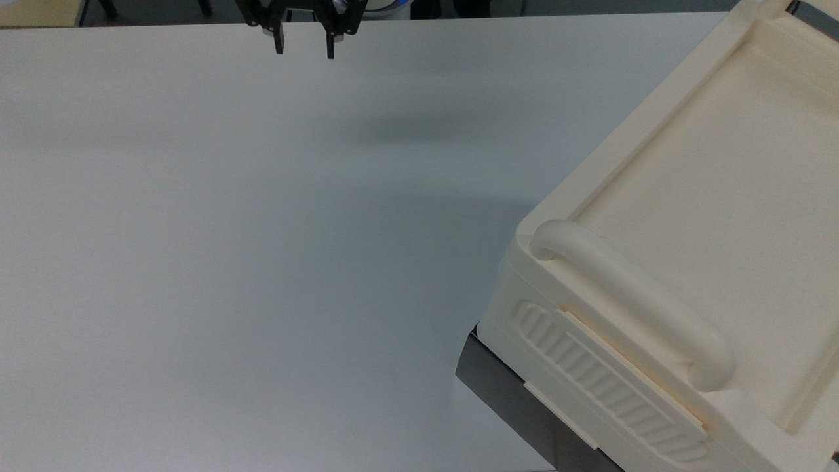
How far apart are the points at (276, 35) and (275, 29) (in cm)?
0.9
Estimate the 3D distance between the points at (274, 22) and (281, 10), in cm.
2.6
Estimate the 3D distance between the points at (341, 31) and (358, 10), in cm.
4.3
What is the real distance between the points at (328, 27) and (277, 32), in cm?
5.9
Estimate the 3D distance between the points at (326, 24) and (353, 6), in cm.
4.0
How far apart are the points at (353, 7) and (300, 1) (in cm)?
5.4
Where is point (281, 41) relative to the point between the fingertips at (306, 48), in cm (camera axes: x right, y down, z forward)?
-2.4, -0.2, -1.9
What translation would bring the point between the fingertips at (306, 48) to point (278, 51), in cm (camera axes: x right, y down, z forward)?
-2.9, 0.7, -1.1
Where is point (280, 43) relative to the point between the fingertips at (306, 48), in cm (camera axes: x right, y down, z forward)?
-2.6, 0.0, -2.0
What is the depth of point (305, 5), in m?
0.602
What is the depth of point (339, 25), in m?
0.633
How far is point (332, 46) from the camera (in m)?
0.658
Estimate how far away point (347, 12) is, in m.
0.636
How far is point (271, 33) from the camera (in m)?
0.645
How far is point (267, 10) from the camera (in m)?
0.629
